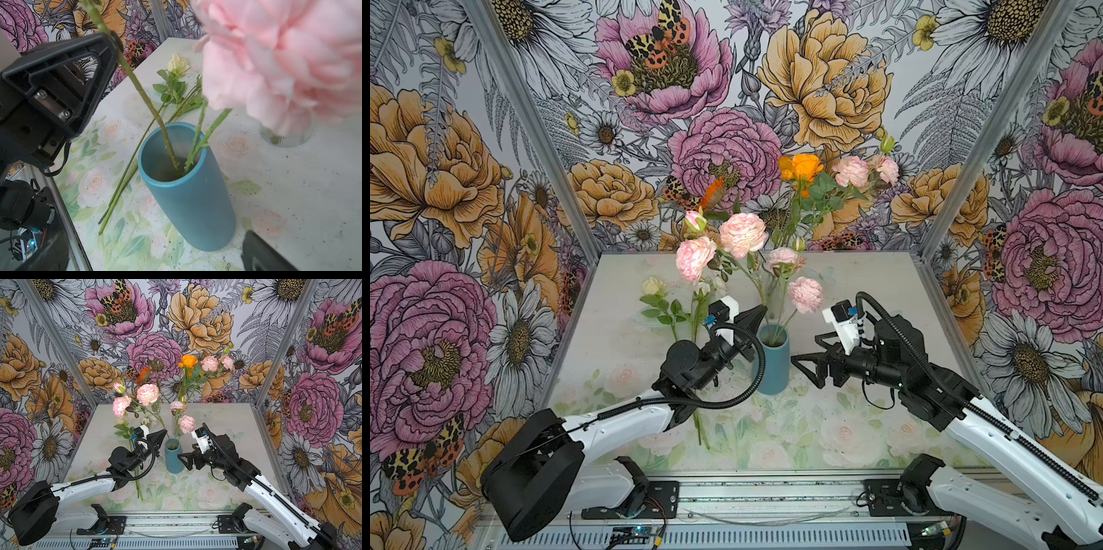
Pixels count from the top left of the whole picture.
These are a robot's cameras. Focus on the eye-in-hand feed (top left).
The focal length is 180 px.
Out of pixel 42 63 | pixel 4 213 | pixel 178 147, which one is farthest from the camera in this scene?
pixel 4 213

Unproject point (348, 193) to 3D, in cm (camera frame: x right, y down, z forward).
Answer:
(25.4, 8.4, 31.1)

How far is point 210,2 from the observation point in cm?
6.8

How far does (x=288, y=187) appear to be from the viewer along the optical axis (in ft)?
1.092

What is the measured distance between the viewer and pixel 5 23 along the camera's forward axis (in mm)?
438

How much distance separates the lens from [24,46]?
0.484 m

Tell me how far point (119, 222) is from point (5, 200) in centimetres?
23.5

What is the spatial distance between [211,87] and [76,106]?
0.378ft

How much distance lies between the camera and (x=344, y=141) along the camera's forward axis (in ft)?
1.176

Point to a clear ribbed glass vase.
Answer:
(285, 139)

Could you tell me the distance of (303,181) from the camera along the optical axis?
1.097ft

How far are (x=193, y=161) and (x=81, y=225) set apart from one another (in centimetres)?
36.6

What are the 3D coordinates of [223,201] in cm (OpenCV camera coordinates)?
(4.7, 7.3, 21.5)

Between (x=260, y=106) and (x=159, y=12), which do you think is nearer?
(x=260, y=106)

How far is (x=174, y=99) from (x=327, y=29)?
499mm

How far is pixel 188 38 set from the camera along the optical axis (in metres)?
0.797

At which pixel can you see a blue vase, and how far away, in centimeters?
(189,191), 15.9 centimeters

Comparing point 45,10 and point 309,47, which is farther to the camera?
point 45,10

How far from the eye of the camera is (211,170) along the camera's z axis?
0.172 metres
